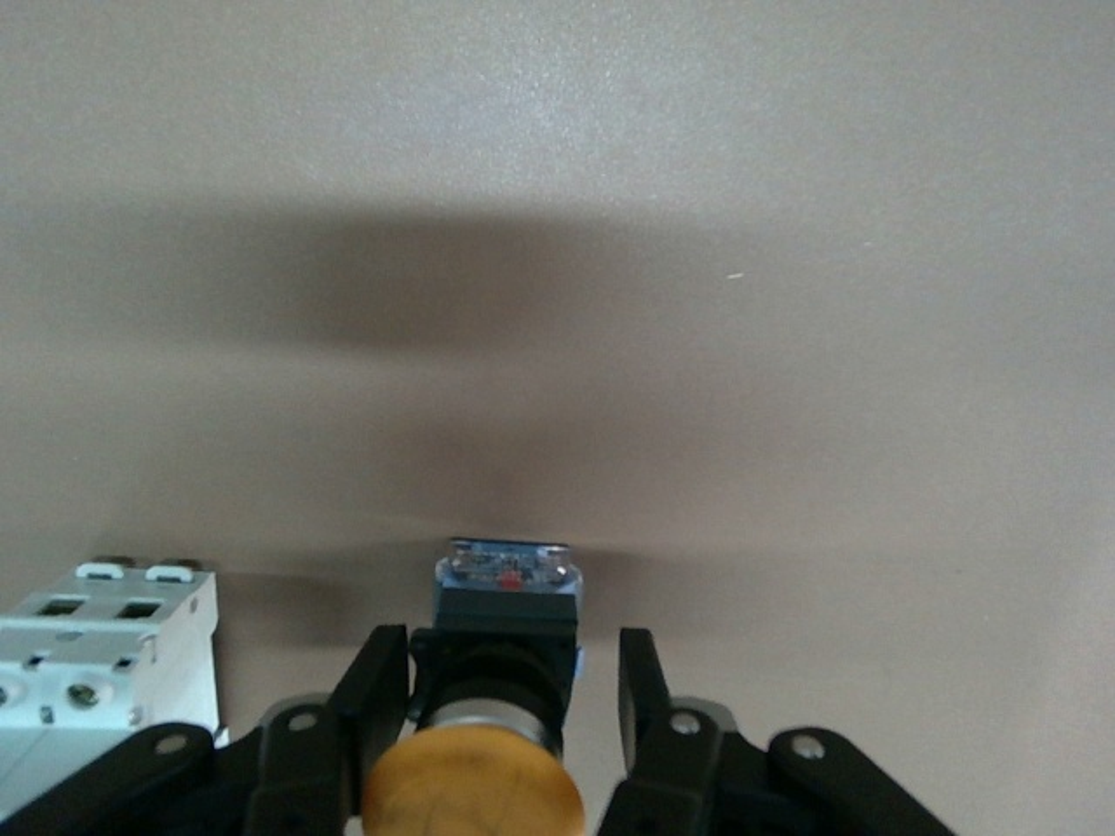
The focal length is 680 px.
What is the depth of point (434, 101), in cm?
14.9
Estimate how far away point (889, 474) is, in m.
0.185
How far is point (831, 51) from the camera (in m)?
0.152
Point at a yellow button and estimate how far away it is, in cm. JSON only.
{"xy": [474, 793], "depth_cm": 10.7}
